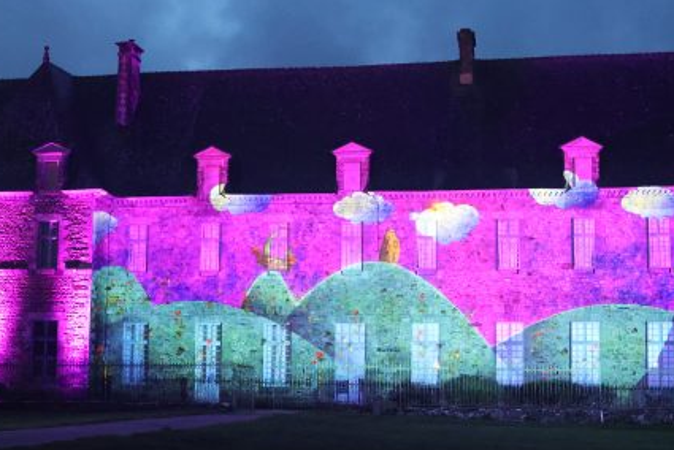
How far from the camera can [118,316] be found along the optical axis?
36.5 metres

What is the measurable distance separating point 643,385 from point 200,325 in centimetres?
1510

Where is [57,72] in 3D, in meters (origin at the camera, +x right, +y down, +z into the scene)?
(-10.97, -6.01, 39.99)

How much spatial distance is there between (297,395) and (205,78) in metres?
14.6

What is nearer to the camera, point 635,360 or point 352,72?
point 635,360

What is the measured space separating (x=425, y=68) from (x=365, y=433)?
22.0 m

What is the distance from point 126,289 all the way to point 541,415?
15.5m

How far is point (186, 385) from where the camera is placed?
33.9 meters

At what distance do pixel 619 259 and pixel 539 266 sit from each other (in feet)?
8.49

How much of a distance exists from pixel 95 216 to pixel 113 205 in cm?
78

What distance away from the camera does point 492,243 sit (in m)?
34.9

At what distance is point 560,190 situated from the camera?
114 ft

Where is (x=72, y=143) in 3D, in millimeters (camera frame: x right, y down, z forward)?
(-9822, -3023, 37678)

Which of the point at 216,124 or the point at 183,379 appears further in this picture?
the point at 216,124

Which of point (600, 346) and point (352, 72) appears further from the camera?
point (352, 72)

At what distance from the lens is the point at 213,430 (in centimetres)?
1838

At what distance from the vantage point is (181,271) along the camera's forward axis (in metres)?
36.2

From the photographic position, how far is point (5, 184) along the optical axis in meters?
37.0

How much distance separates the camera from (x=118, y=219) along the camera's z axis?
121 feet

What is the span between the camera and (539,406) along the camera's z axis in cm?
3046

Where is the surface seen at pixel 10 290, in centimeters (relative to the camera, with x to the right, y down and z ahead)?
(-1173, 236, 3632)
